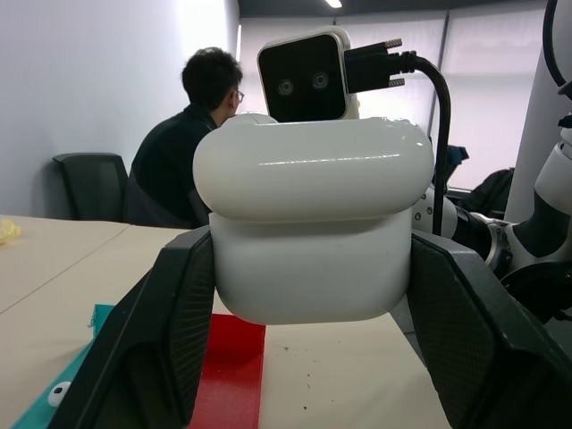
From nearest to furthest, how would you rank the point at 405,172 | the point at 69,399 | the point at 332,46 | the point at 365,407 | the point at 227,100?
the point at 69,399 → the point at 405,172 → the point at 332,46 → the point at 365,407 → the point at 227,100

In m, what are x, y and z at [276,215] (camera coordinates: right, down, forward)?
(-0.002, 0.000, 0.078)

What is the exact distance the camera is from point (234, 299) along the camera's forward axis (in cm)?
8.7

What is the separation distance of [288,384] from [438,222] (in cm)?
17.6

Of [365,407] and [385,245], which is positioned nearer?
[385,245]

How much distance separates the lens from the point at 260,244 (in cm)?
8.4

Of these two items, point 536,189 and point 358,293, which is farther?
point 536,189

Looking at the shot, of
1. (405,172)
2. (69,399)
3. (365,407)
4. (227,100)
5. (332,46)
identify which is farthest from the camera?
(227,100)

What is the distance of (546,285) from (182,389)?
305 millimetres

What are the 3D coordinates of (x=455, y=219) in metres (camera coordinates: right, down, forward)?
(0.140, 0.002, 0.291)

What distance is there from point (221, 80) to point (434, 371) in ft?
3.638

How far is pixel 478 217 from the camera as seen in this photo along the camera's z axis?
1.033 feet

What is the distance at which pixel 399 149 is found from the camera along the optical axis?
0.247 feet

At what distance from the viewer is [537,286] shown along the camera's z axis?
0.276 m

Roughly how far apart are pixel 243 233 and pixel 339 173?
27mm

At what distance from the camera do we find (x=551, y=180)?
0.276 metres

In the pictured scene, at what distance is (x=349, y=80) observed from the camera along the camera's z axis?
174 millimetres

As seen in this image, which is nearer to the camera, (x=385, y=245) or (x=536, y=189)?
(x=385, y=245)

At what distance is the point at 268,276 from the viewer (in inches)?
3.32

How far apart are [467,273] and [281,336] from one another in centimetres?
31.1

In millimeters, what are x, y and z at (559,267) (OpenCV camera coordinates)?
(212, 40, 271)

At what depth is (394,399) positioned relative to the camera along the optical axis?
28.4 cm

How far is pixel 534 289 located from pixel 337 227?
0.274 m
